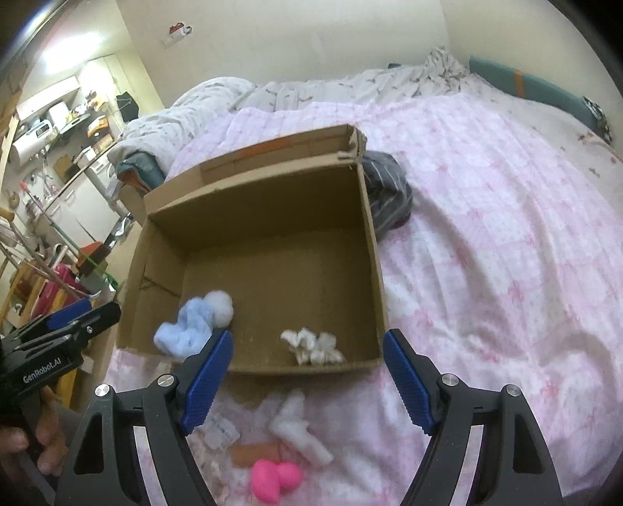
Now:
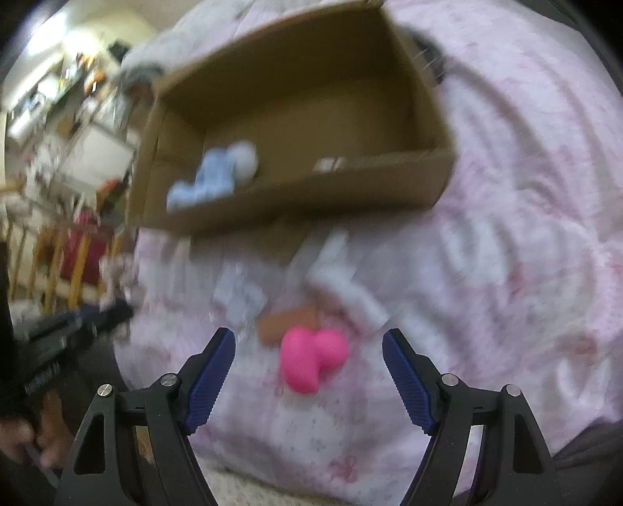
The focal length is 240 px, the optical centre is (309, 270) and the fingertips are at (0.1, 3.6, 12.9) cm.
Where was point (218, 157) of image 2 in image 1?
[200, 303]
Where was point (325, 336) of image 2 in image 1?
[285, 466]
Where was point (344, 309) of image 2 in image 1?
[300, 450]
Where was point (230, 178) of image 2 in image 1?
[210, 326]
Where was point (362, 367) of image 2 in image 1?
[314, 489]
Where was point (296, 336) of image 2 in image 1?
[262, 469]
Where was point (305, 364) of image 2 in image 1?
[269, 484]
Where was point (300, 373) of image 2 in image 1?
[265, 490]
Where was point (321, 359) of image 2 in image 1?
[281, 481]
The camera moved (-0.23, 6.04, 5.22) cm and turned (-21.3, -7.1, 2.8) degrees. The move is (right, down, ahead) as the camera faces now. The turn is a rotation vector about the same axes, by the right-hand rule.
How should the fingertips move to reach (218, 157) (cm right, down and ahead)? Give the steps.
Match in image 1: (200, 303)
Lens distortion: too large to triangulate
Depth by eye ~ 20.0 cm
Right of the camera ~ -8.7 cm
Down from the camera ~ -10.8 cm
From the fingertips = (right, down, depth) - fingertips = (-8.7, -10.8, 20.0) - (0.1, 3.6, 12.9) = (-8.8, -14.4, 7.1) cm
Between the fingers? no
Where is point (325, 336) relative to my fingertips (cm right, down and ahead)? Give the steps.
Match in image 1: (285, 466)
Lens distortion: too large to triangulate
Depth by eye ~ 14.3 cm
Right of the camera ~ 1.0 cm
Down from the camera ~ 4.1 cm
From the fingertips = (right, down, depth) - fingertips = (1.0, 4.1, 14.3) - (0.1, 3.6, 12.9) = (0.9, 0.5, 1.4) cm
Between the fingers? maybe
